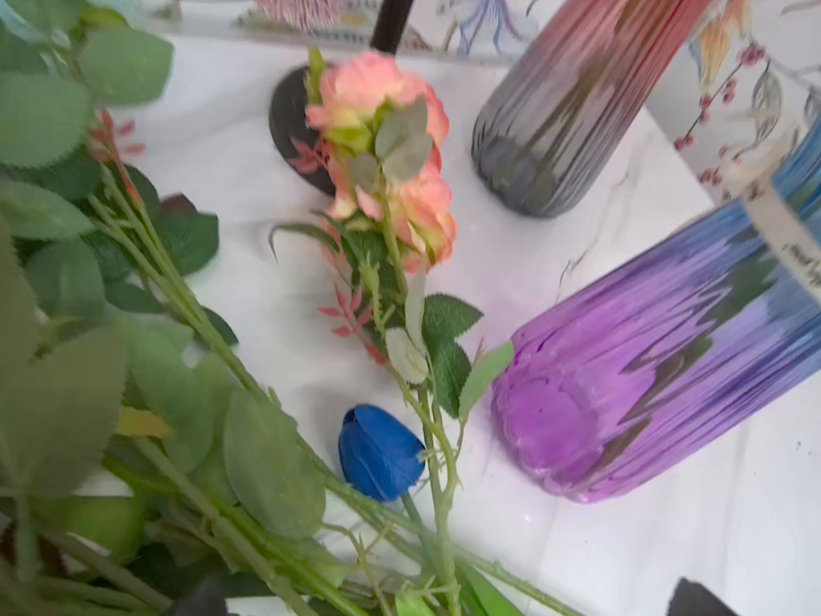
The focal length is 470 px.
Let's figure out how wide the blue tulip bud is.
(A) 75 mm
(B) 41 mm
(B) 41 mm
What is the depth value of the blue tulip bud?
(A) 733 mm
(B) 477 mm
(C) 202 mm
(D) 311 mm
(C) 202 mm
